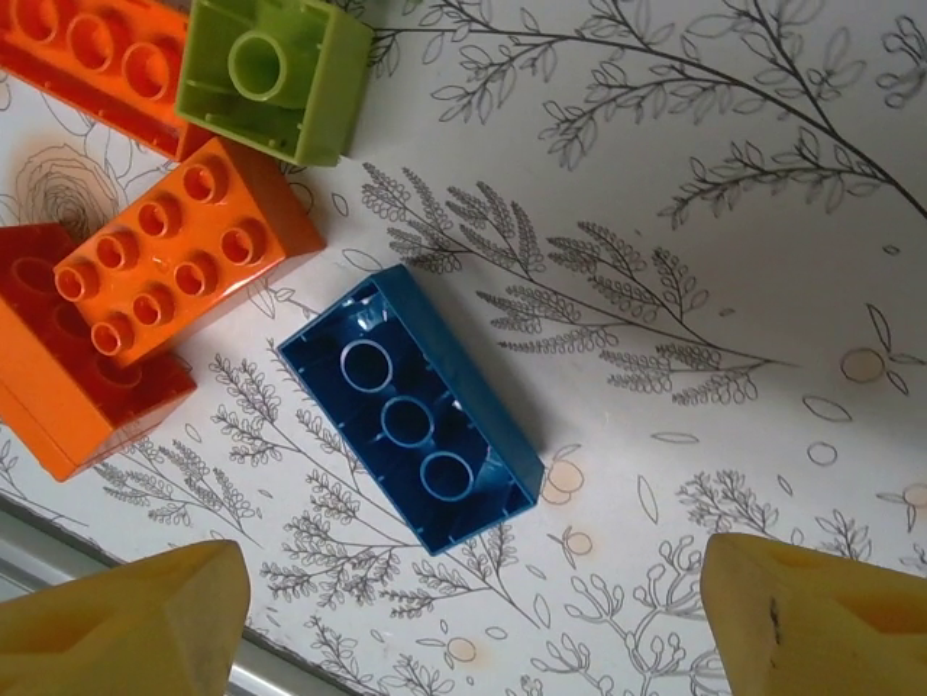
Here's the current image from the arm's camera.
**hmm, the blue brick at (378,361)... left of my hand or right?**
left

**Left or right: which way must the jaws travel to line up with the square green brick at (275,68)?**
left

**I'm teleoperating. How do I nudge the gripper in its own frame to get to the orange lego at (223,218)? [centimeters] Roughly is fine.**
6 cm to the left, 4 cm up, 6 cm forward

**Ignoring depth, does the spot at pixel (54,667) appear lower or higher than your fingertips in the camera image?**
lower

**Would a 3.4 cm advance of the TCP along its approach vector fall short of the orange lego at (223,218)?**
yes

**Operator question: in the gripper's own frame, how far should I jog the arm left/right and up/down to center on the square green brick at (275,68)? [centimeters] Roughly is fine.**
4 cm to the left, 7 cm up

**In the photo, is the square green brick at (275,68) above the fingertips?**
yes

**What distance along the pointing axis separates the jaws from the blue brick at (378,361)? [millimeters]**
53 mm

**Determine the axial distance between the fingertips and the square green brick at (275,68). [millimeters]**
67 mm

